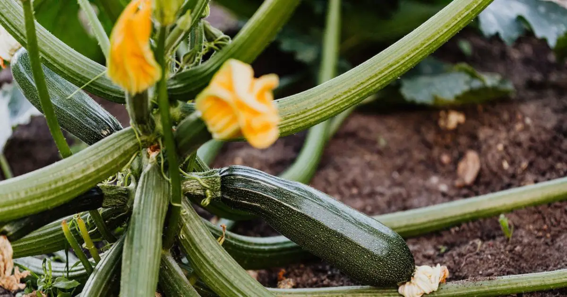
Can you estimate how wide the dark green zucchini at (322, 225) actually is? 4.4cm
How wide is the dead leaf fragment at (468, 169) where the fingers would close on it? 2.5cm
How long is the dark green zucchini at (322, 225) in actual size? 16.9cm
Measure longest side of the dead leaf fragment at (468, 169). 4.2cm
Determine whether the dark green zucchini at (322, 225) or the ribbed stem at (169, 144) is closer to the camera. the ribbed stem
